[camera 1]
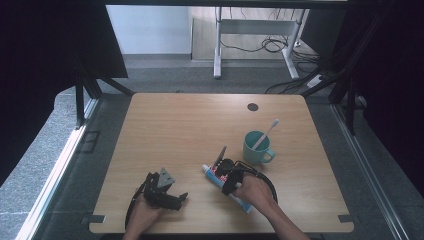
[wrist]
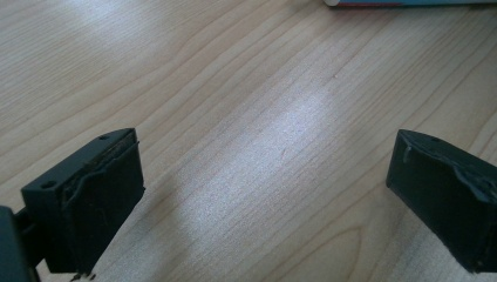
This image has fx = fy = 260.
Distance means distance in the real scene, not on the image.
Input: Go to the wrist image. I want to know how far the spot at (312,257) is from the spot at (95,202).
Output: around 7.5 cm
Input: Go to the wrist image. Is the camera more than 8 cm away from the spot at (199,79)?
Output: yes
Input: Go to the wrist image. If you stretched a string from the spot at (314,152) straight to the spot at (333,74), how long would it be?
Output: around 4.5 cm
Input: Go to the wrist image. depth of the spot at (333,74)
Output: around 13.0 cm
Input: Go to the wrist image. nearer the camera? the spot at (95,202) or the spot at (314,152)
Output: the spot at (95,202)
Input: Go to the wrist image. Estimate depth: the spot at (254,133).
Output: around 11.7 cm
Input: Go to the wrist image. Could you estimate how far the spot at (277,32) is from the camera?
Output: around 14.5 cm
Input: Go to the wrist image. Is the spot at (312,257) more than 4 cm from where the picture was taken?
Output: yes
